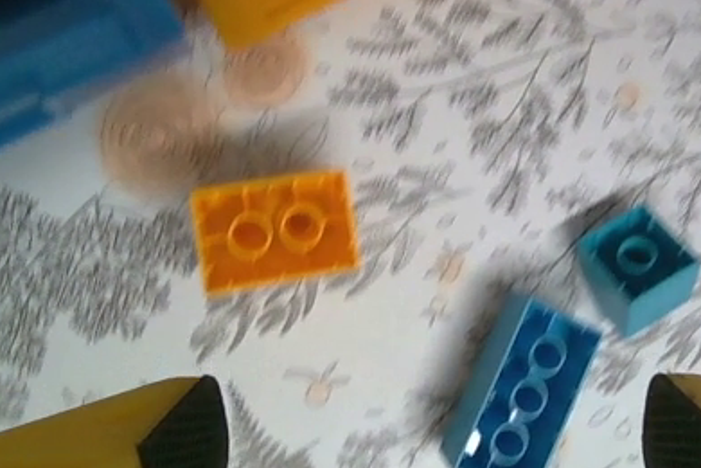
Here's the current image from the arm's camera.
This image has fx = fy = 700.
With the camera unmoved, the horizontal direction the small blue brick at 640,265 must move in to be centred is left.
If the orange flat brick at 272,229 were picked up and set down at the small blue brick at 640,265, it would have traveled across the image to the right.
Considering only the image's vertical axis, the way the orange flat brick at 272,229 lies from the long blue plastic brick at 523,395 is up.
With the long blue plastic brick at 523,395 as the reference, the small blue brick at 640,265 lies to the right in the picture.
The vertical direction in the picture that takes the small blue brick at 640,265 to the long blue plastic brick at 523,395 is down.
